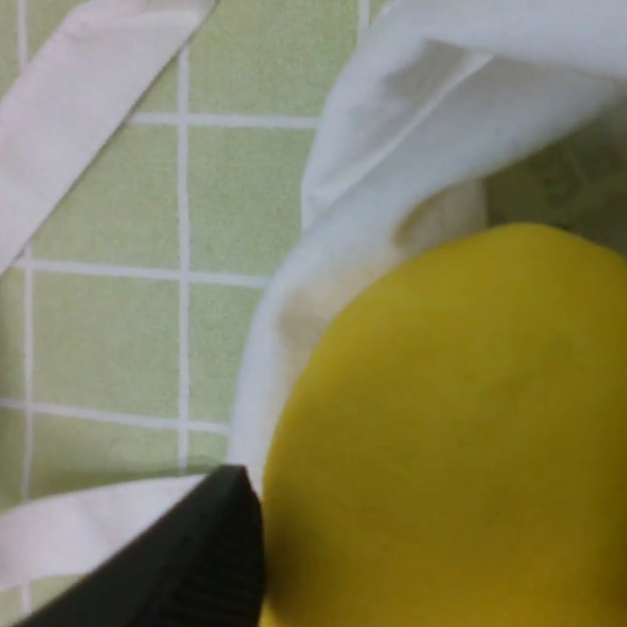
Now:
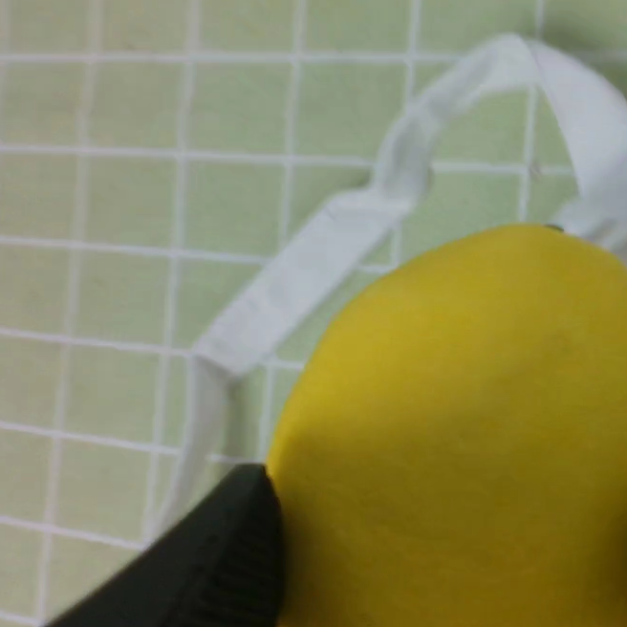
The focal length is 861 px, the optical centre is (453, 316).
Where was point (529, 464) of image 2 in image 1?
moved
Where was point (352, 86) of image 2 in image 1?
out of view
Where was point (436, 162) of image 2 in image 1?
out of view
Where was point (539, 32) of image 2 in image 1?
out of view
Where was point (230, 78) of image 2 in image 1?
out of view
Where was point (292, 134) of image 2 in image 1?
out of view
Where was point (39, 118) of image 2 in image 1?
out of view
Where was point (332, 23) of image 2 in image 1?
out of view
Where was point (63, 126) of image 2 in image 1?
out of view
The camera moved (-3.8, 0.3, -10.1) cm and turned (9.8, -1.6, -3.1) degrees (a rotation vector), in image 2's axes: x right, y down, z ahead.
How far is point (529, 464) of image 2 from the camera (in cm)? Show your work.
In image 1: it moved, so can't triangulate
Depth ≈ 10.6 cm
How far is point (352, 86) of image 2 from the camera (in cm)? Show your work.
In image 1: out of view, so can't triangulate
Depth ≈ 33.8 cm
